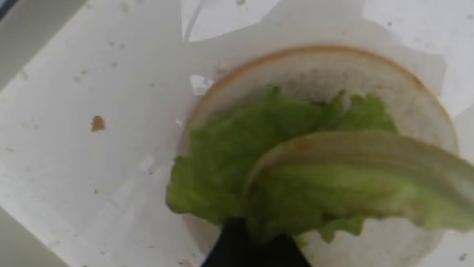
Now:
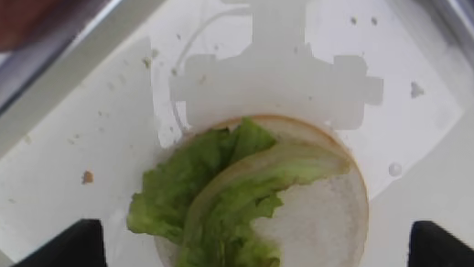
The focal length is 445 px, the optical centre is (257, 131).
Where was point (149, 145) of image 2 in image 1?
[174, 83]
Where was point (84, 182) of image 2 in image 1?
[94, 129]
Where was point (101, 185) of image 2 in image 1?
[115, 133]
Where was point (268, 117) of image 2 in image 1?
[332, 50]
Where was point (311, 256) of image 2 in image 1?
[378, 230]
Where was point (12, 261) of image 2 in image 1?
[16, 220]
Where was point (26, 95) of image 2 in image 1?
[11, 14]
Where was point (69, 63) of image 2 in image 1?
out of view
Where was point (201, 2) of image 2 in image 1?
out of view
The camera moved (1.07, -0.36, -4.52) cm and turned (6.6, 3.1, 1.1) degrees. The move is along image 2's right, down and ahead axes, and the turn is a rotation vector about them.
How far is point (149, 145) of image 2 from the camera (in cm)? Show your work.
Match in image 1: (174, 83)
Lens distortion: small
Without the rotation = (174, 83) rotated by (-6.6, -3.1, -1.1) degrees = (149, 136)
Disparity in y = 136 - 145 = -9 px, too small to triangulate
Estimated depth: about 20.1 cm
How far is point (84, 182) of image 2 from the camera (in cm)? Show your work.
Match in image 1: (94, 129)
Lens distortion: small
Without the rotation = (94, 129) rotated by (-6.6, -3.1, -1.1) degrees = (65, 184)
Disparity in x = 65 - 84 = -19 px
Pixels from centre = 65 - 257 = -192 px
Depth = (focal length * move right - pixels from centre * move ahead) / disparity = (445 * 1.07 - (-192) * (-4.52)) / (-19) = (476.15 - 867.84) / (-19) = -391.69 / (-19) = 20.6 cm
